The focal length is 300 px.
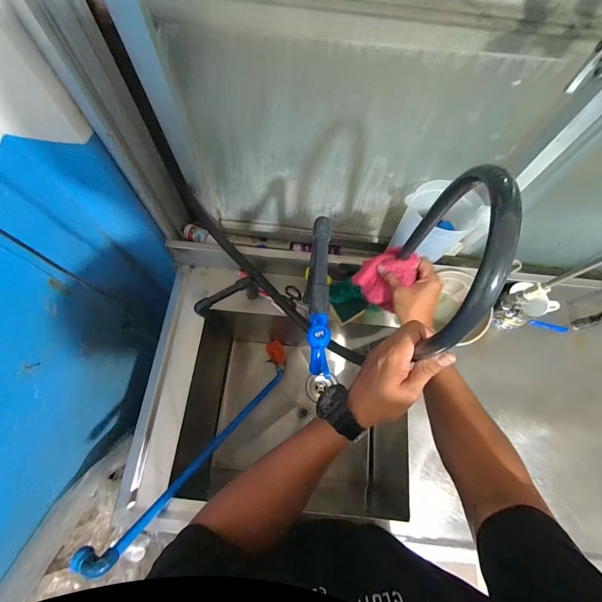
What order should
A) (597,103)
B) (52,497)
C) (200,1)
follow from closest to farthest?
(597,103) < (200,1) < (52,497)

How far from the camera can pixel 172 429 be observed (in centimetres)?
67.0

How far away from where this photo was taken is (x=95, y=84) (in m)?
0.455

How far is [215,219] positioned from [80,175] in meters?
0.301

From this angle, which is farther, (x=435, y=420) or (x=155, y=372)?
(x=155, y=372)

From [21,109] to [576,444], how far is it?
129.0cm

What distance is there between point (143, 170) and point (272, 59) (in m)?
0.342

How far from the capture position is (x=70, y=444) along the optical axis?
71.7cm

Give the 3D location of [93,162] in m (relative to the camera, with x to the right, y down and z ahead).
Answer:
(-0.457, -0.304, 0.652)

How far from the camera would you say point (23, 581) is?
57.6 cm

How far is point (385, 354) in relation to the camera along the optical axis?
1.169ft

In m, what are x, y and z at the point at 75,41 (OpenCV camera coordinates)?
(-0.311, -0.358, 0.410)

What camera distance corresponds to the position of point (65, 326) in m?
0.655

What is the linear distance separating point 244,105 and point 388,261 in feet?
1.235

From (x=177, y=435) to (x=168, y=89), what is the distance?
68.2 cm

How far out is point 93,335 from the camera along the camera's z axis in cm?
75.0

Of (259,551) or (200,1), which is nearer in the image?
(259,551)

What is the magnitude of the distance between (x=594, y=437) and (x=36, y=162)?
51.43 inches

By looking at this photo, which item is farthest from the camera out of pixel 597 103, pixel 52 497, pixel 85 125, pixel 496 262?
pixel 52 497

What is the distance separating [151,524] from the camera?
0.618 metres

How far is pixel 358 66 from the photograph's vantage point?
442mm

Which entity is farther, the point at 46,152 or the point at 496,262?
the point at 46,152

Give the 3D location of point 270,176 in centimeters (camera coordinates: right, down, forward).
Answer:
(-6.8, -27.8, 66.2)
